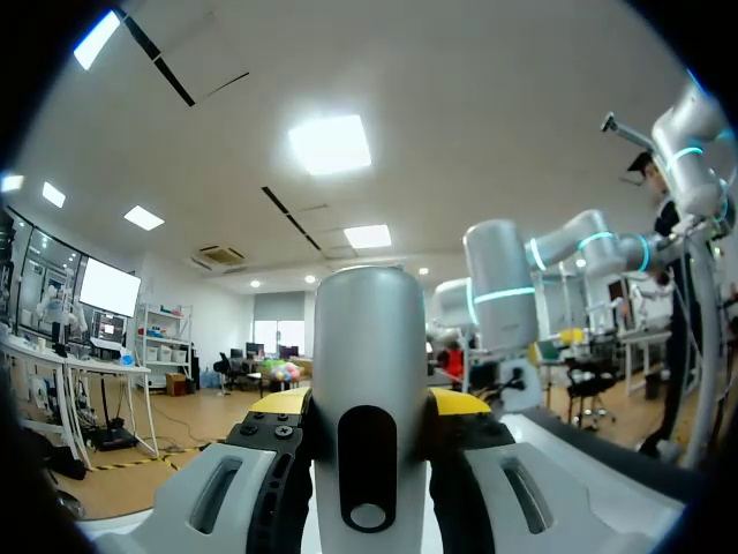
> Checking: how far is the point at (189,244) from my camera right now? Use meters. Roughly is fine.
3.17 m
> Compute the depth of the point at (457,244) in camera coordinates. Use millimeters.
3848 mm
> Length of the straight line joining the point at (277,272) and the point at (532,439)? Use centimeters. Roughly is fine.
481 cm
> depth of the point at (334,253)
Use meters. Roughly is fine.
4.09 m
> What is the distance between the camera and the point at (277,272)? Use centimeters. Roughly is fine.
457 cm
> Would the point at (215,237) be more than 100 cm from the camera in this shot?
Yep
